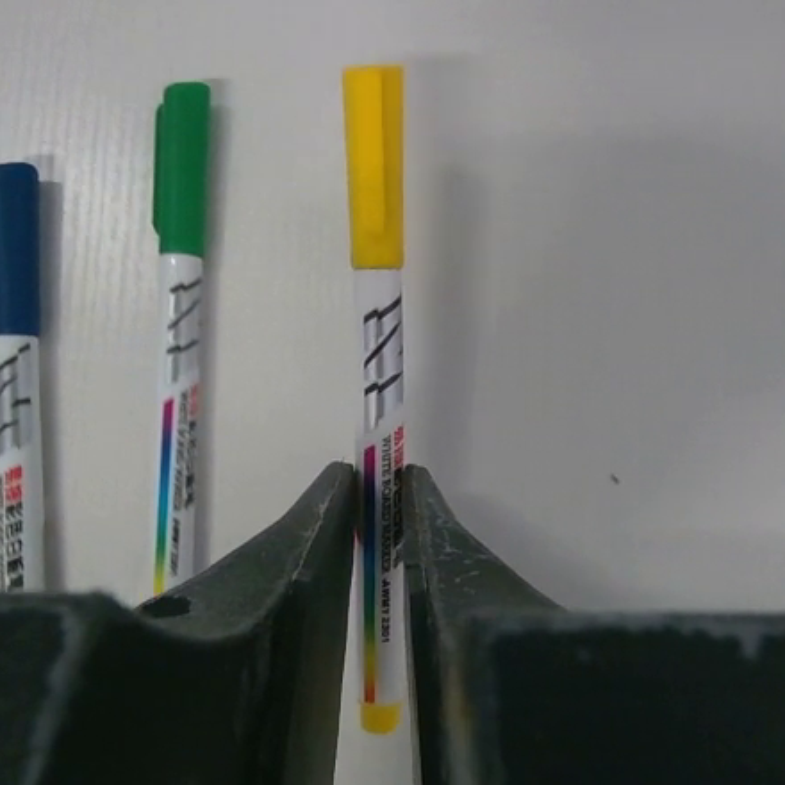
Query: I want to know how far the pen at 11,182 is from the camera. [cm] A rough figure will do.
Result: Roughly 17 centimetres.
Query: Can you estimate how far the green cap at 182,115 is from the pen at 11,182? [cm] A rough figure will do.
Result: About 4 centimetres, straight-line.
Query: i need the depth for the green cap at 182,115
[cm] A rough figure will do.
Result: Looks like 17 centimetres.
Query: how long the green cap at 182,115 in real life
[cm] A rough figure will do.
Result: close to 4 centimetres
